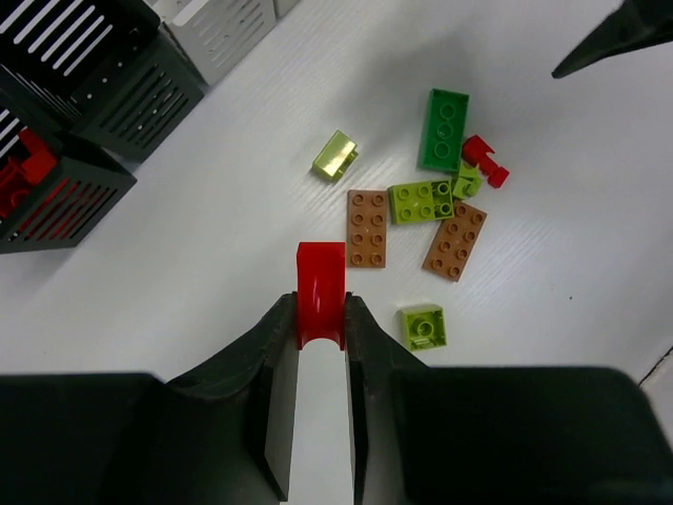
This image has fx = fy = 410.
camera to the black bin at column 64, row 201 distance pls
(Unit: cm)

25.4 cm

Farther one, the spot at pixel column 597, row 202 or the red brick at column 320, row 283?

the spot at pixel column 597, row 202

I want to know how far the spot at pixel column 638, row 91 is from the camera. (Unit: cm)

36.3 cm

Report the depth value at the spot at pixel column 362, row 312. (Unit: cm)

12.2 cm

camera to the spot at pixel column 34, row 103 longer than camera to the spot at pixel column 40, row 350? True or false?

false

